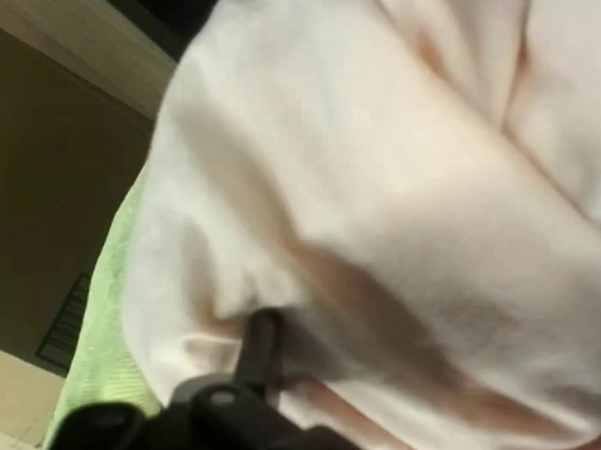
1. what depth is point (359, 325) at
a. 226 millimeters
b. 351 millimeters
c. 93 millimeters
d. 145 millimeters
d.
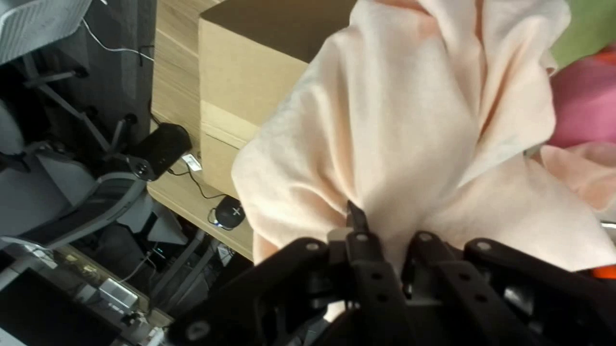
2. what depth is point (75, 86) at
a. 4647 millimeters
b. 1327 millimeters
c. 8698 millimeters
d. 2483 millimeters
d.
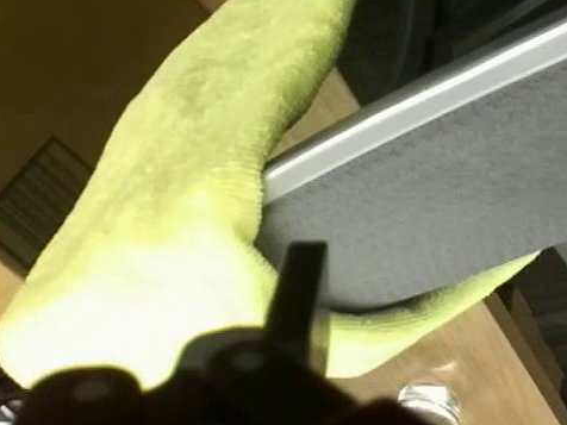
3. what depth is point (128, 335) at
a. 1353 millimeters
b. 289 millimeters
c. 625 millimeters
b.
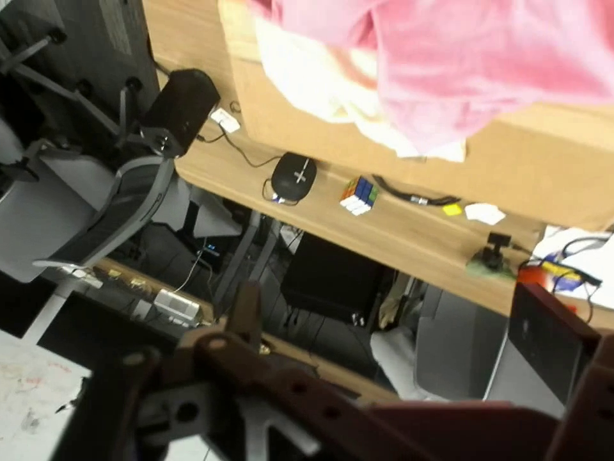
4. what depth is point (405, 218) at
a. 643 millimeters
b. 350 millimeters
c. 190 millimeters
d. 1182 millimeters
d.
